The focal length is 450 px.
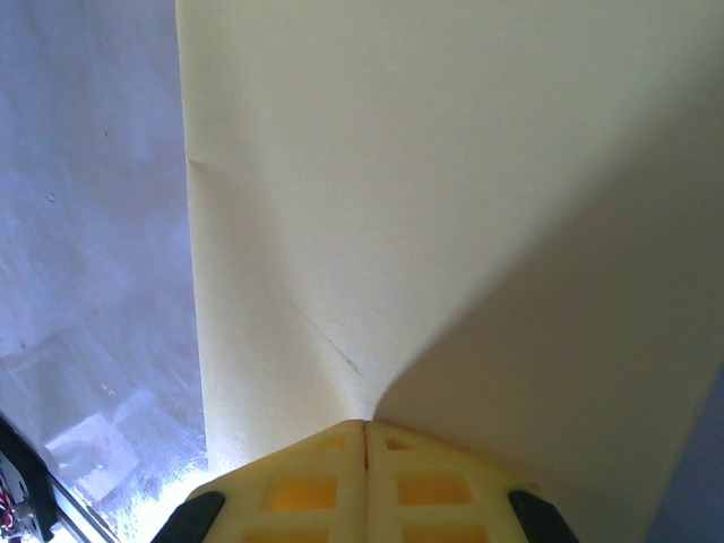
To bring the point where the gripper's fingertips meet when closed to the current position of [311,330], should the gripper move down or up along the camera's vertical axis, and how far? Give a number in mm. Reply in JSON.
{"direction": "up", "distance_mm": 24}

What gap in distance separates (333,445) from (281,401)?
3.0cm

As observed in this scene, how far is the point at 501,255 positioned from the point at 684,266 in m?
0.02

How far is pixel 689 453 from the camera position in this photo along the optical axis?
0.193ft

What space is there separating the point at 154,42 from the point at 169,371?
90 millimetres

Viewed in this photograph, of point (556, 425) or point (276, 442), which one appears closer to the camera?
point (556, 425)

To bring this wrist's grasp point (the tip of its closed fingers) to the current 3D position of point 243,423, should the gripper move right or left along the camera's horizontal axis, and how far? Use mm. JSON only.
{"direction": "left", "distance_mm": 33}

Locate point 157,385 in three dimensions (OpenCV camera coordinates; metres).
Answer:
(-0.066, 0.035, 0.142)

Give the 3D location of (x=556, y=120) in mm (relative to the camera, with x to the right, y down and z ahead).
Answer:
(24, -20, 55)

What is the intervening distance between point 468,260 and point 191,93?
0.07 meters

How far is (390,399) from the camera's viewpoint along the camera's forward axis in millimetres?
87

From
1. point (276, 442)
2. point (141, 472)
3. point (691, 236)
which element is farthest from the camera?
point (141, 472)

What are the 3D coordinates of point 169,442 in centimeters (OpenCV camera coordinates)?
(-6.6, 5.7, 15.1)

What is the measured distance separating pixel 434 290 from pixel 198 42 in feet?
0.22

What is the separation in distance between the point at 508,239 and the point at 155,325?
0.11 m

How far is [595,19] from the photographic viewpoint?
5.0 cm

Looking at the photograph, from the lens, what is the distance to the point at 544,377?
6.7 centimetres

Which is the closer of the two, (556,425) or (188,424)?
(556,425)

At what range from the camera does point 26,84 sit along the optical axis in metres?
0.13

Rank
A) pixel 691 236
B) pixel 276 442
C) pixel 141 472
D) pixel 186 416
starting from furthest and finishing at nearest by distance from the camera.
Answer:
pixel 141 472 > pixel 186 416 > pixel 276 442 > pixel 691 236

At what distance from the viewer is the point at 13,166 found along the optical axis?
0.503ft

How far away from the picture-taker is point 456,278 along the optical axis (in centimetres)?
7.0

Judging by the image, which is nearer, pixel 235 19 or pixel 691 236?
pixel 691 236

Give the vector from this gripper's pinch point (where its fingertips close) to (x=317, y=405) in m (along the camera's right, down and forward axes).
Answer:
(-0.011, -0.006, 0.006)

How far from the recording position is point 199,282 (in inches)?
4.35

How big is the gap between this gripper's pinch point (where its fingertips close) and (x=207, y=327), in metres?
0.05

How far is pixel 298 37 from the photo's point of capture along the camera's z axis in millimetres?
73
